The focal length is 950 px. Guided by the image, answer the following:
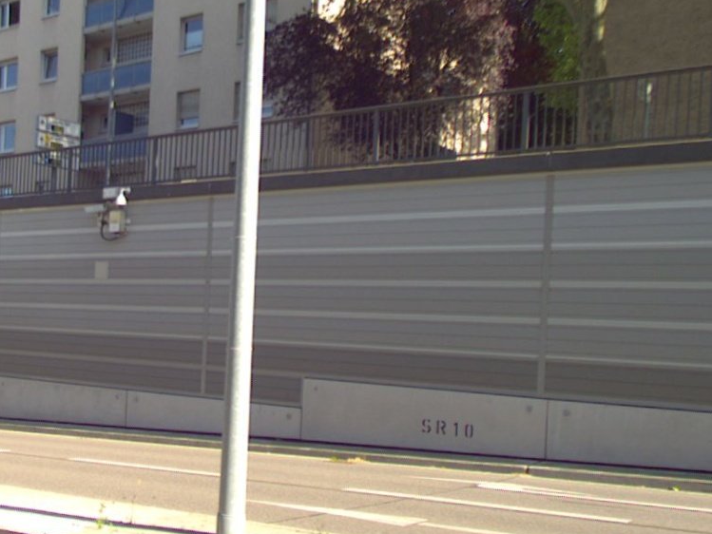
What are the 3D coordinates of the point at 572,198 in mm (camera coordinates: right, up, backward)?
(2855, 896, -14004)

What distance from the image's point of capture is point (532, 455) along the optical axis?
13893 mm

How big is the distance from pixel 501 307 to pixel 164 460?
5319 mm

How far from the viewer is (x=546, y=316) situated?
46.1ft

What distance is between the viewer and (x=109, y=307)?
59.5 ft

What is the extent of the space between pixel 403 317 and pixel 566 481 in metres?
3.48

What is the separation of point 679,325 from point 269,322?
20.6 ft

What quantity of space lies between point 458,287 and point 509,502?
4719 millimetres

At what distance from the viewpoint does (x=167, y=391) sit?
1723 cm

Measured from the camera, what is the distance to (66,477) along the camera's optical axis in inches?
422

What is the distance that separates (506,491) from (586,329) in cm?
333

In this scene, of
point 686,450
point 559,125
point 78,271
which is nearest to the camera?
point 686,450

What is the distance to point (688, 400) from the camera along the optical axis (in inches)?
516

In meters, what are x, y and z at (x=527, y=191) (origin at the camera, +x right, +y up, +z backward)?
(2.31, 1.02, -14.33)

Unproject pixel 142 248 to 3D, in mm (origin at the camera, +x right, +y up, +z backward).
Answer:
(-4072, 374, -17806)

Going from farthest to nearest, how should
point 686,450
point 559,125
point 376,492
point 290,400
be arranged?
1. point 559,125
2. point 290,400
3. point 686,450
4. point 376,492

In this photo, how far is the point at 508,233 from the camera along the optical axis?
47.2 ft

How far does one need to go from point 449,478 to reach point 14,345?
428 inches

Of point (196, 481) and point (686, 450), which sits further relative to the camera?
point (686, 450)

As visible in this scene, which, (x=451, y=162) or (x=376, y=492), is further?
(x=451, y=162)

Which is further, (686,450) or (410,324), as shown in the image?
(410,324)

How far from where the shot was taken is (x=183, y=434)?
56.1ft

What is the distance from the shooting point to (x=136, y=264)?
703 inches
